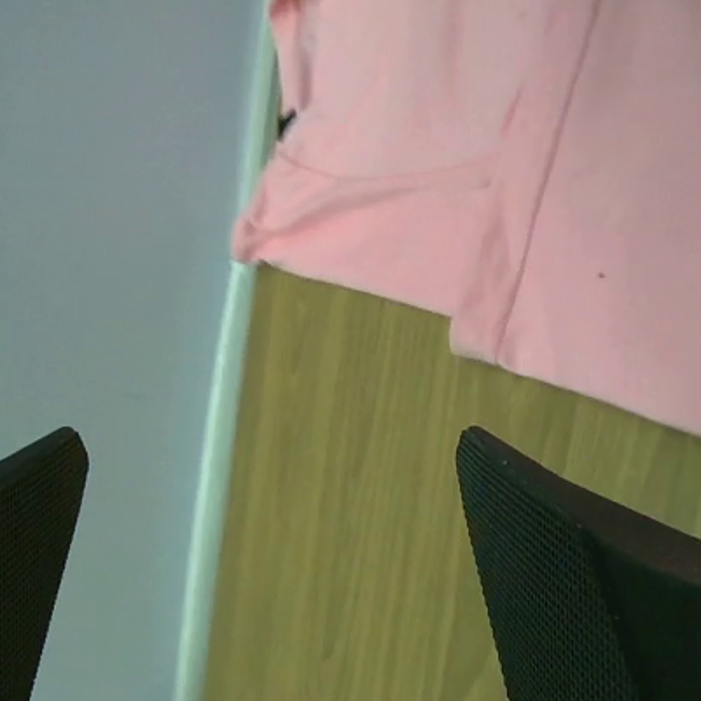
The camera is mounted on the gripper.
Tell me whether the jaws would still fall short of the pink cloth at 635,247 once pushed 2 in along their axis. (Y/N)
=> Y
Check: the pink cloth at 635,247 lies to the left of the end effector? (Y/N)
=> N
